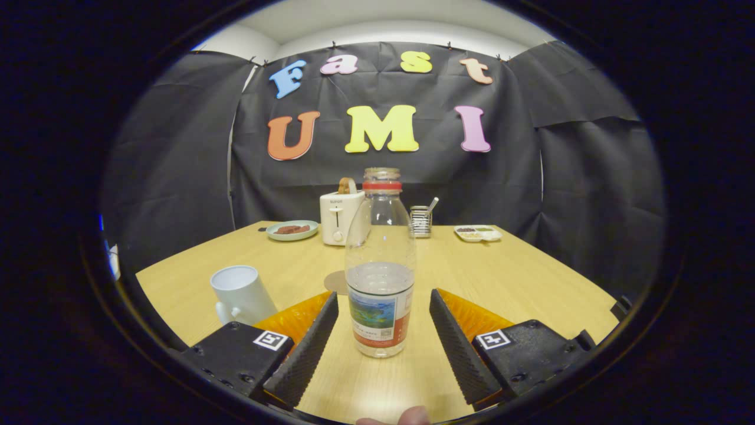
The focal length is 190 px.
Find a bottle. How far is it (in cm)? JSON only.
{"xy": [381, 235], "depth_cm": 15.0}
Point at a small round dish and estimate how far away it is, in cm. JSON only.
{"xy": [295, 236], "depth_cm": 59.3}
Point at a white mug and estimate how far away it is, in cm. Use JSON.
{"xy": [234, 281], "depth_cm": 19.1}
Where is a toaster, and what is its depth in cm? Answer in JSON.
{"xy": [339, 204], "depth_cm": 51.8}
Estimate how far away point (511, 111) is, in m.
0.724
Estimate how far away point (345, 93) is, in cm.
81.6
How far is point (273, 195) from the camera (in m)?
0.905
